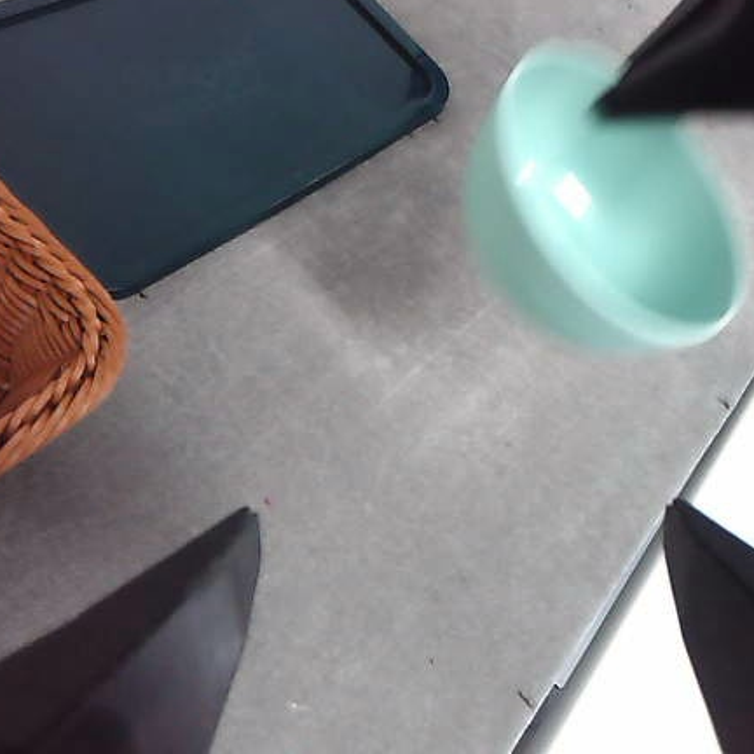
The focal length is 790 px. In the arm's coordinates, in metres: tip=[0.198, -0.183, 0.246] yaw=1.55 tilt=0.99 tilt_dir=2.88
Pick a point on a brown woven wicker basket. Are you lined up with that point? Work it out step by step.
Brown woven wicker basket: at (11, 335)
Spot straight below the gripper: (265, 728)
Offset right in the picture ≈ -0.118 m
Offset up in the picture ≈ 0.125 m
Picture right, in the arm's axes = (cos(yaw), sin(yaw)) = (cos(1.55), sin(1.55)) = (0.021, 1.000)
Picture up, in the arm's axes = (-sin(yaw), cos(yaw)) = (-1.000, 0.021)
Move = offset right * picture right + offset up * picture up = -0.118 * (0.021, 1.000) + 0.125 * (-1.000, 0.021) = (-0.127, -0.115) m
Goal = tip + move = (0.198, -0.183) + (-0.127, -0.115) = (0.071, -0.298) m
Length of the move = sqrt((-0.127)^2 + (-0.115)^2) = 0.171 m
Lined up (within 0.02 m)? 0.171 >= 0.02, so no
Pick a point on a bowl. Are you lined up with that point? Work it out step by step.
Bowl: at (601, 226)
Spot straight below the gripper: (265, 728)
Offset right in the picture ≈ 0.109 m
Offset up in the picture ≈ 0.196 m
Picture right, in the arm's axes = (cos(yaw), sin(yaw)) = (cos(1.55), sin(1.55)) = (0.021, 1.000)
Picture up, in the arm's axes = (-sin(yaw), cos(yaw)) = (-1.000, 0.021)
Move = offset right * picture right + offset up * picture up = 0.109 * (0.021, 1.000) + 0.196 * (-1.000, 0.021) = (-0.194, 0.113) m
Goal = tip + move = (0.198, -0.183) + (-0.194, 0.113) = (0.004, -0.070) m
Length of the move = sqrt((-0.194)^2 + 0.113^2) = 0.225 m
Lined up (within 0.02 m)? 0.225 >= 0.02, so no
